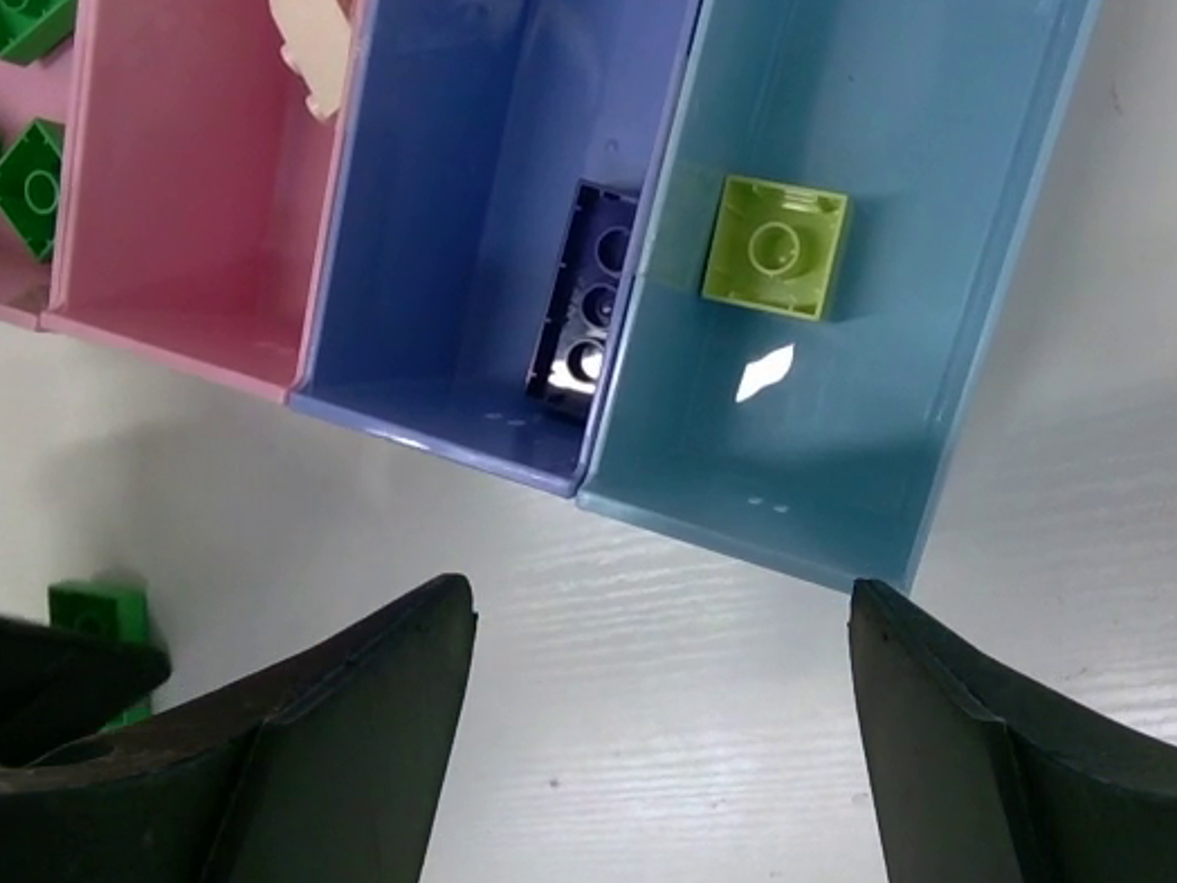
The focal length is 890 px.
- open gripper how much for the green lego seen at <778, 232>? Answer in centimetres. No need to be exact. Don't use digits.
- three centimetres
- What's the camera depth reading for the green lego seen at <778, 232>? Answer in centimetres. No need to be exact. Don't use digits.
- twenty-three centimetres
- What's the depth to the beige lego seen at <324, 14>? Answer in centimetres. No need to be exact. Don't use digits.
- twenty-three centimetres
